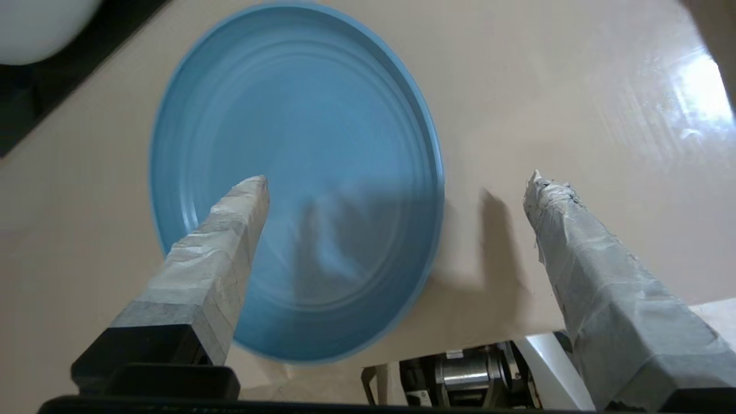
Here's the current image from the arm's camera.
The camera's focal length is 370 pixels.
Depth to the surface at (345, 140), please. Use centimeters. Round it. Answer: Estimated at 21 centimeters.
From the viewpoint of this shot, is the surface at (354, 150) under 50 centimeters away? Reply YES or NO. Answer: YES
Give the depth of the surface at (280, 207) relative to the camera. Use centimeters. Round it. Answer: About 23 centimeters.
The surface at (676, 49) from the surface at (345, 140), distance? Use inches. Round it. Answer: 6 inches or so.
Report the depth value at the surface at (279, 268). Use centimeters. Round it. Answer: About 24 centimeters.
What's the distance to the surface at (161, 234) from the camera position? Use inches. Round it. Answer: 10 inches.
